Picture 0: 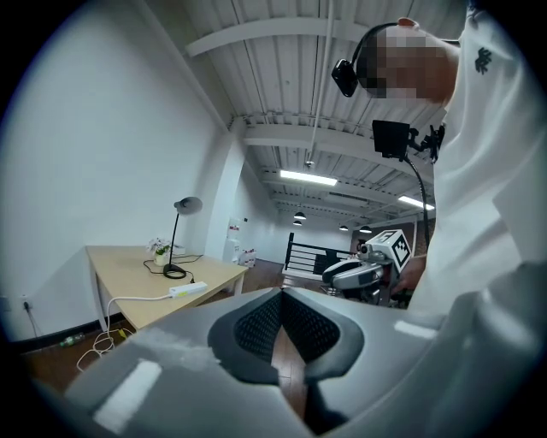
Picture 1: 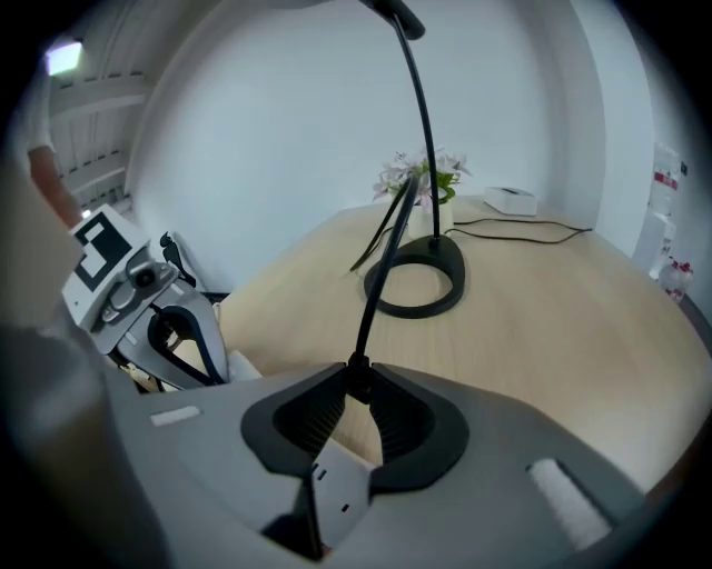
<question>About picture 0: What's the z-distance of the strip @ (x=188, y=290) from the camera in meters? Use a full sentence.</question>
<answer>The camera sees the strip @ (x=188, y=290) at a depth of 0.49 m.</answer>
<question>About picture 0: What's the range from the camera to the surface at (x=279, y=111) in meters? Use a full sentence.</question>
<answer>The distance from the camera to the surface at (x=279, y=111) is 1.63 m.</answer>
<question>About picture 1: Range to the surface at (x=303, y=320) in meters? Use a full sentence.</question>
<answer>Relative to the camera, the surface at (x=303, y=320) sits at a depth of 0.23 m.</answer>
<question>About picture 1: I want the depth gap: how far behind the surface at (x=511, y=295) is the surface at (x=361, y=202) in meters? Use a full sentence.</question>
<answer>From the viewpoint, the surface at (x=361, y=202) is farther than the surface at (x=511, y=295) by approximately 0.67 m.</answer>
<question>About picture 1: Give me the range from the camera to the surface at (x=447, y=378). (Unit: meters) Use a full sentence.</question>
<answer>The distance between the lens and the surface at (x=447, y=378) is 0.12 m.</answer>
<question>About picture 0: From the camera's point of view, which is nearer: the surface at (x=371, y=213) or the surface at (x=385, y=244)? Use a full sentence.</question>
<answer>Between the surface at (x=385, y=244) and the surface at (x=371, y=213), the nearer to the camera turns out to be the surface at (x=385, y=244).</answer>
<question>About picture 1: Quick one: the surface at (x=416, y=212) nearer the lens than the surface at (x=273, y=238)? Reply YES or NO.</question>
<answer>YES</answer>
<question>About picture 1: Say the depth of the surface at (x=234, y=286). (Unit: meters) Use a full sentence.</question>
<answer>The estimated depth of the surface at (x=234, y=286) from the camera is 1.78 m.</answer>
